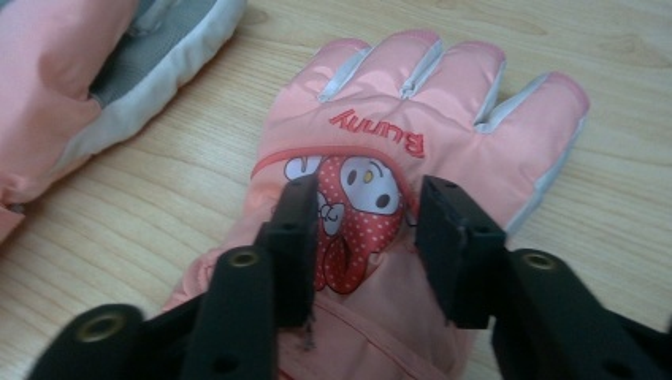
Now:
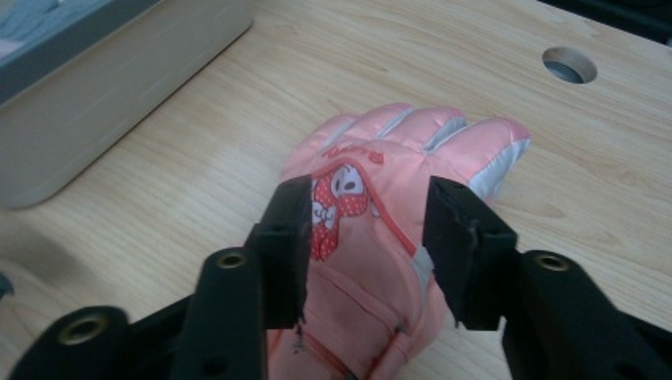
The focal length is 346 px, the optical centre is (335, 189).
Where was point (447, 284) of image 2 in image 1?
on the gripper
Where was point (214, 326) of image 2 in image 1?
on the gripper
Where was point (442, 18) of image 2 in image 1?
out of view
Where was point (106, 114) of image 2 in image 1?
out of view
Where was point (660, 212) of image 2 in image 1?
[481, 36]
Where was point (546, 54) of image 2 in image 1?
out of view
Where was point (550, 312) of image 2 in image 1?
on the gripper
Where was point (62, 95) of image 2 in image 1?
out of view
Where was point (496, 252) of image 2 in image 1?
on the gripper
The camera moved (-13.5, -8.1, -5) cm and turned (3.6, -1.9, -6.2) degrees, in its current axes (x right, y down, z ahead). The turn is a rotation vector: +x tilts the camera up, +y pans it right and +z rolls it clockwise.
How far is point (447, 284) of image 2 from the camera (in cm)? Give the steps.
In image 1: it moves with the camera, so can't triangulate
Depth ≈ 8.6 cm
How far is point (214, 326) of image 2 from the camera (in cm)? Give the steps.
In image 1: it moves with the camera, so can't triangulate
Depth ≈ 5.3 cm
